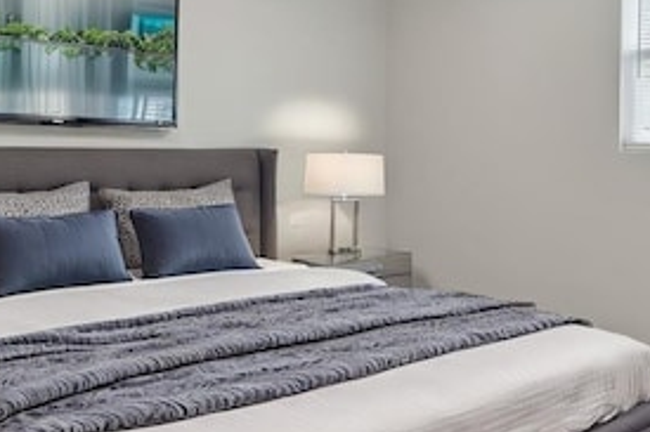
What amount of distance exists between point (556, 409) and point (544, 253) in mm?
2243

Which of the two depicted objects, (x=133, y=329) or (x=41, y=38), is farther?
(x=41, y=38)

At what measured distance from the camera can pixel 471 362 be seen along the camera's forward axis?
6.87 ft

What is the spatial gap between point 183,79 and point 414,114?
1.65 meters

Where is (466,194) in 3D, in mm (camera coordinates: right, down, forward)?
(883, -145, 4610)

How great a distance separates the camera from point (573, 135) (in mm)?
4034

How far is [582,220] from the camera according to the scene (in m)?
4.03

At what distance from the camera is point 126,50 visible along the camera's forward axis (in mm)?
3781

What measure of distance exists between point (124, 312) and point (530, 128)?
2.66 meters

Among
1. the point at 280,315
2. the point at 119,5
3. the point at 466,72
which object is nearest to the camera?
the point at 280,315

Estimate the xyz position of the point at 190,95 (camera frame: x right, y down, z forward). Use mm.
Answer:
(-764, -690, 4097)

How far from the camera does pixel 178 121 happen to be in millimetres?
4050

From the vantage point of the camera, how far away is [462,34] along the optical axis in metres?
4.56

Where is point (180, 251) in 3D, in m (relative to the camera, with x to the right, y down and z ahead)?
(-0.65, 0.15, 3.33)

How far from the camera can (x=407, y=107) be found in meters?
4.97

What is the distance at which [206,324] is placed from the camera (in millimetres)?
2348

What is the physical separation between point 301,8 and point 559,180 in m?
1.89

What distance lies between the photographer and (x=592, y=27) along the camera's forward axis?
3.90m

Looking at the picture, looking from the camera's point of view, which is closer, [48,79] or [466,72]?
[48,79]

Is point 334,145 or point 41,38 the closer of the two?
point 41,38

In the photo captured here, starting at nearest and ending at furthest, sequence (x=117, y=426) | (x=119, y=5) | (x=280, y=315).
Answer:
(x=117, y=426)
(x=280, y=315)
(x=119, y=5)

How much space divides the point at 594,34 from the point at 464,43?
872mm

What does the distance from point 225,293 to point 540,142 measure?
7.21 feet
